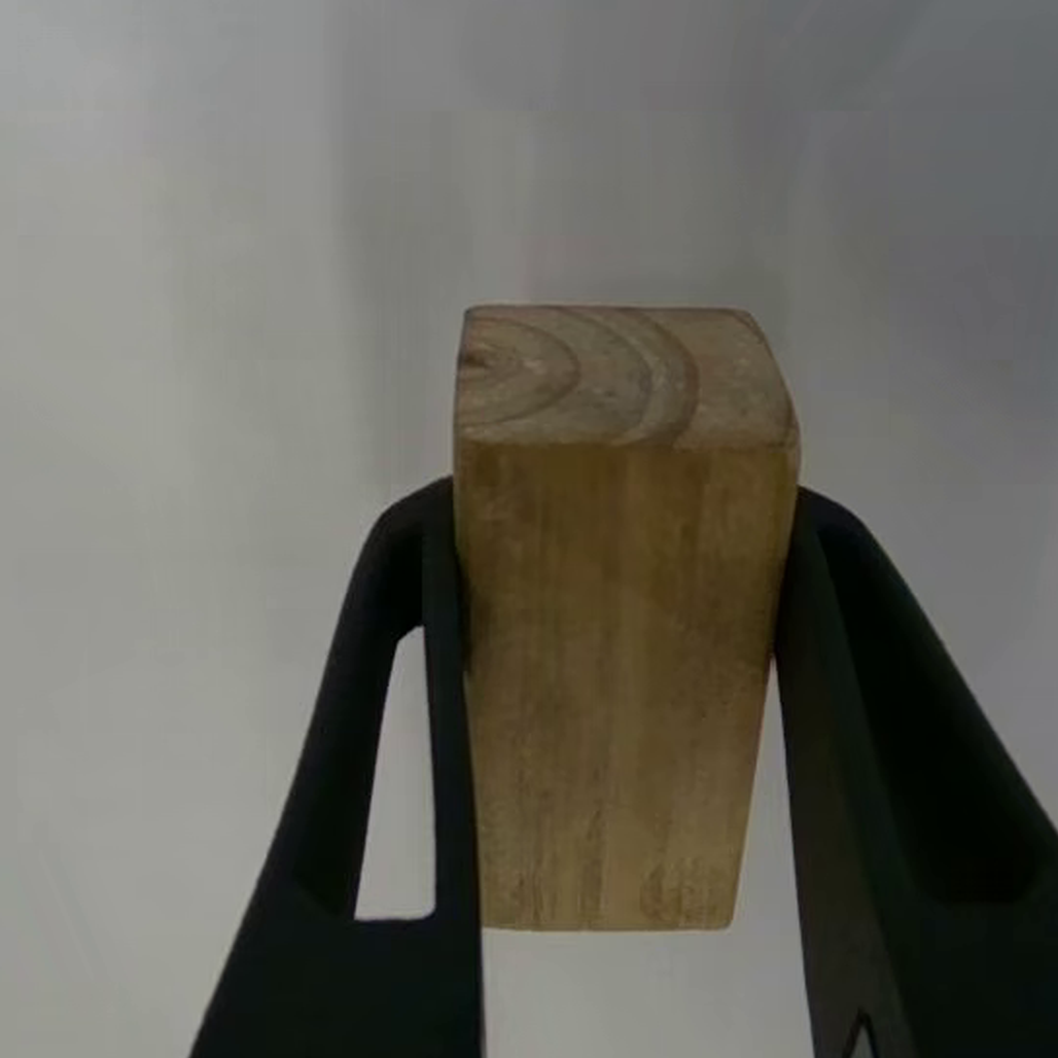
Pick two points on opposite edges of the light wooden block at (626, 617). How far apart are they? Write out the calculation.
Real size ~ 6.3 cm
Opposite edges: (626, 308), (626, 930)
Size in pixels = 930 - 308 = 622 px
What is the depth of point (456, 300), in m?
0.156
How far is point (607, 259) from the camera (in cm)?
15.2
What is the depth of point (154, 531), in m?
0.177
